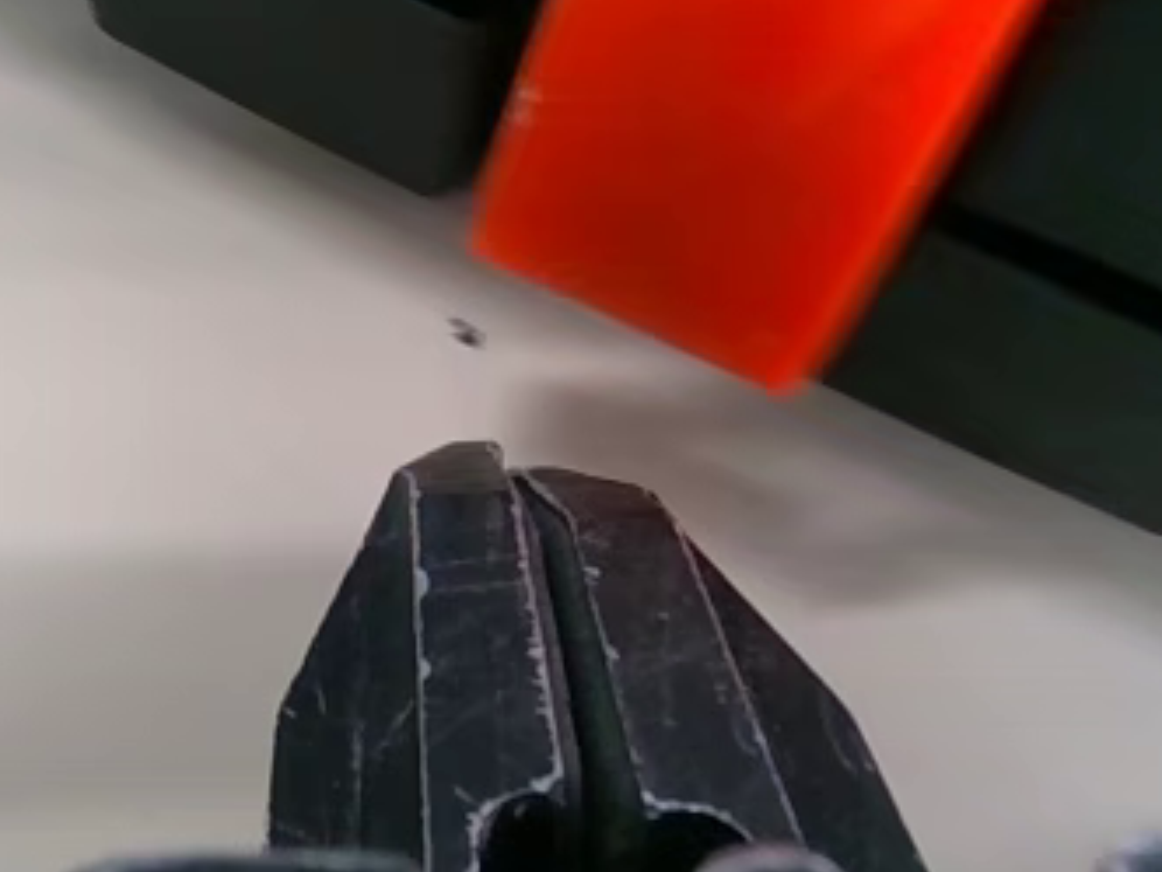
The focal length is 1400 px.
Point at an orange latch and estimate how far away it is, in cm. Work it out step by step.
Position in the image: (757, 75)
Opposite edges: (545, 3), (944, 172)
Span in the image = √((944 - 545)² + (172 - 3)²) = 433 px
Actual span ≈ 3.0 cm
Distance from the camera = focal length × actual span / span in the image = 1400 × 3.0 / 433 = 9.7 cm
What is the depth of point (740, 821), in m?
0.061
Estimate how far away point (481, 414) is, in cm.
12.4
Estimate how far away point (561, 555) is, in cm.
7.9
